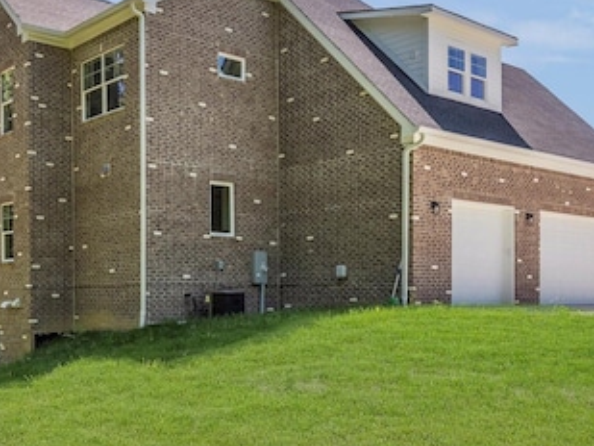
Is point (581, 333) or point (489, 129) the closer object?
point (581, 333)

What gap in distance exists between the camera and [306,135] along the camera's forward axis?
60.5ft

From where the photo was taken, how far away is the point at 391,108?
652 inches

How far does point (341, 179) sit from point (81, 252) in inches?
245

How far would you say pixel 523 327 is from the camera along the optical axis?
43.2 feet

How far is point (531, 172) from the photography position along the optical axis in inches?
787

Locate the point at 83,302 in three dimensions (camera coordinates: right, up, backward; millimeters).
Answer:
(-4937, -1861, -18015)

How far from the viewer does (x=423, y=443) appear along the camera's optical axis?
28.5 feet

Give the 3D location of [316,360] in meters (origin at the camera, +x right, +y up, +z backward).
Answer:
(0.25, -1.97, -11.73)

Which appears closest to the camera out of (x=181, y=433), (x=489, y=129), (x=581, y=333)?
(x=181, y=433)

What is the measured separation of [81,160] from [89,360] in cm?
596

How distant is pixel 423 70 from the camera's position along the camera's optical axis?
63.4 feet

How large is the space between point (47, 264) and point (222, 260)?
4.13 m

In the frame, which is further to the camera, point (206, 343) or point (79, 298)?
point (79, 298)

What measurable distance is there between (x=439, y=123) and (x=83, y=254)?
335 inches

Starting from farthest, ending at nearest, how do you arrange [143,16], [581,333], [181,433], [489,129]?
[489,129]
[143,16]
[581,333]
[181,433]

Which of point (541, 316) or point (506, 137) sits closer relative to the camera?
point (541, 316)

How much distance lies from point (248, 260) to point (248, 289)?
2.16 ft

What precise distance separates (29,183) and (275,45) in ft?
22.3

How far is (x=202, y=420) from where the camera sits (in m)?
9.74

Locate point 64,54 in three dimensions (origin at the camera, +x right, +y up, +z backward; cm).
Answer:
(-569, 414, -1874)

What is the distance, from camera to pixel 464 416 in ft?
30.8

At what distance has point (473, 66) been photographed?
20725 mm
